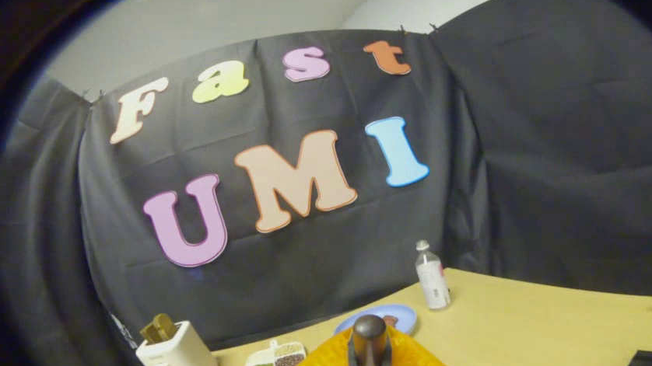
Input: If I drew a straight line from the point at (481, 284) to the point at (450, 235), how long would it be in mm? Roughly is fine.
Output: 333 millimeters
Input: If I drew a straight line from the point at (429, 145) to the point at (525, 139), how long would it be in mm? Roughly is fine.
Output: 426 millimeters
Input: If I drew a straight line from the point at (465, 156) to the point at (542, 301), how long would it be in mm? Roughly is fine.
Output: 801 millimeters
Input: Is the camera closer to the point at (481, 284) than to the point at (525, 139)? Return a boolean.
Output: true
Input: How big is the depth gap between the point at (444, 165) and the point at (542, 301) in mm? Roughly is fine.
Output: 613 millimeters
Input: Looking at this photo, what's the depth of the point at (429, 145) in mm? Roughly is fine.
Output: 1001 millimeters
